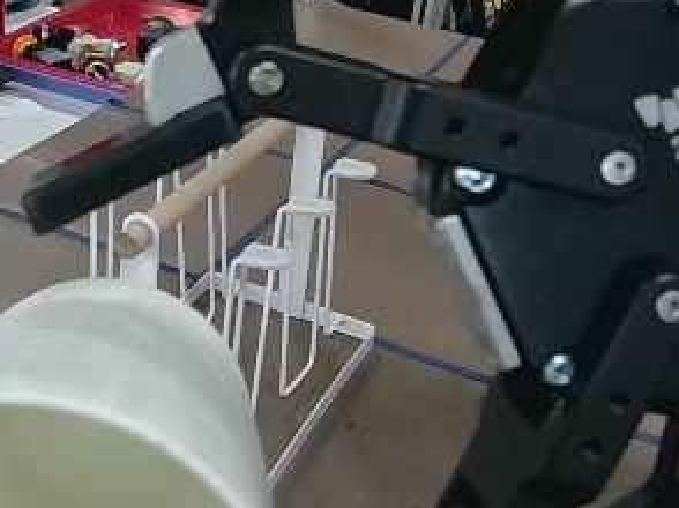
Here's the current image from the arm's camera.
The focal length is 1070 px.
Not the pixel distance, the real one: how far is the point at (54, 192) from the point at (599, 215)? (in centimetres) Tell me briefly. Roughly 8.9 centimetres.
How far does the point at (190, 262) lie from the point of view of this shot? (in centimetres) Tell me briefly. It's about 79.4 centimetres away.
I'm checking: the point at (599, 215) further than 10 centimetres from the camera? Yes
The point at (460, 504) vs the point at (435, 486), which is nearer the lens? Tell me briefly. The point at (460, 504).
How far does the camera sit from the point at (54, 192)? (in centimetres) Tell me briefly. Roughly 17.0 centimetres.
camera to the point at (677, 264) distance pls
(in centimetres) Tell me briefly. Roughly 18.4 centimetres.
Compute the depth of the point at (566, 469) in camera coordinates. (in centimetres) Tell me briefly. Roughly 18.9 centimetres.
